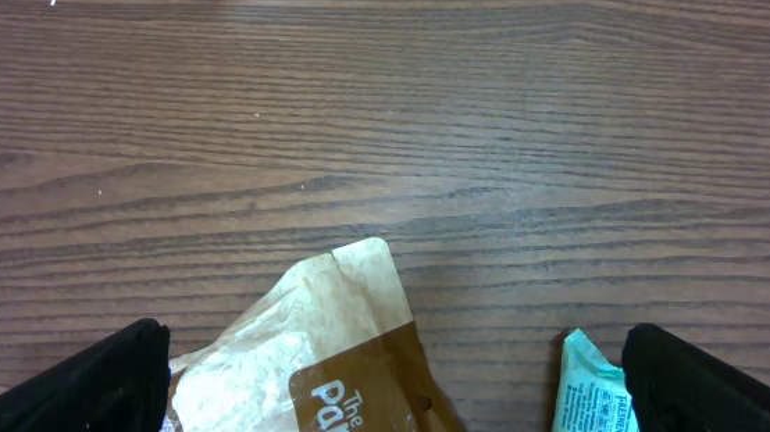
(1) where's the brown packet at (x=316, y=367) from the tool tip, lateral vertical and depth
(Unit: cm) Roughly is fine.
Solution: 4 cm to the left / 8 cm down / 7 cm forward.
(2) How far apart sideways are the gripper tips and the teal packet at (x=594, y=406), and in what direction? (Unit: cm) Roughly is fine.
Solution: 7 cm to the right.
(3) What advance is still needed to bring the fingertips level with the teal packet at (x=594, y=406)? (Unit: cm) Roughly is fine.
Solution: 5 cm.
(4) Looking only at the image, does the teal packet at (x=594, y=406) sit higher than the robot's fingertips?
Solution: No.
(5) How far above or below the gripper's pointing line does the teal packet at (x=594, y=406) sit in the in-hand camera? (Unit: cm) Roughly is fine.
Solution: 8 cm down.
